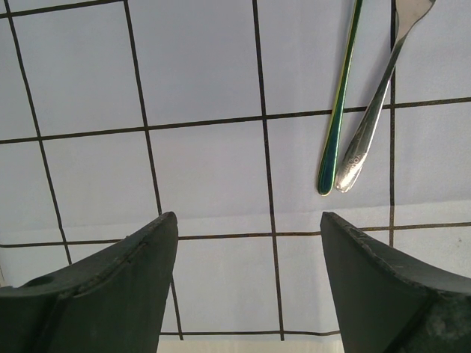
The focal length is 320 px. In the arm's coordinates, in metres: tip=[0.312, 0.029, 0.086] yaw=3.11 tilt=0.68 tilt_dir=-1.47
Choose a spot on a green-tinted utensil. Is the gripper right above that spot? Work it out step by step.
Green-tinted utensil: at (331, 149)
Where the gripper would land: (262, 183)
Error right in the picture: about 0.045 m
Error up in the picture: about 0.024 m
Picture right, in the arm's axes = (cos(yaw), sin(yaw)) = (cos(3.11), sin(3.11)) = (-1.000, 0.032)
Picture up, in the arm's axes = (-sin(yaw), cos(yaw)) = (-0.032, -1.000)
Move = error right * picture right + error up * picture up = 0.045 * (-1.000, 0.032) + 0.024 * (-0.032, -1.000) = (-0.046, -0.023) m
New position = tip + move = (0.312, 0.029) + (-0.046, -0.023) = (0.266, 0.006) m
Distance to move = sqrt((-0.046)^2 + (-0.023)^2) = 0.051 m
Lined up (within 0.02 m)? 0.051 >= 0.02, so no
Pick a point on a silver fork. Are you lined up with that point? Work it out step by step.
Silver fork: at (344, 181)
Where the gripper would land: (262, 183)
Error right in the picture: about 0.056 m
Error up in the picture: about 0.003 m
Picture right, in the arm's axes = (cos(yaw), sin(yaw)) = (cos(3.11), sin(3.11)) = (-1.000, 0.032)
Picture up, in the arm's axes = (-sin(yaw), cos(yaw)) = (-0.032, -1.000)
Move = error right * picture right + error up * picture up = 0.056 * (-1.000, 0.032) + 0.003 * (-0.032, -1.000) = (-0.056, -0.001) m
New position = tip + move = (0.312, 0.029) + (-0.056, -0.001) = (0.256, 0.028) m
Distance to move = sqrt((-0.056)^2 + (-0.001)^2) = 0.056 m
Lined up (within 0.02 m)? 0.056 >= 0.02, so no
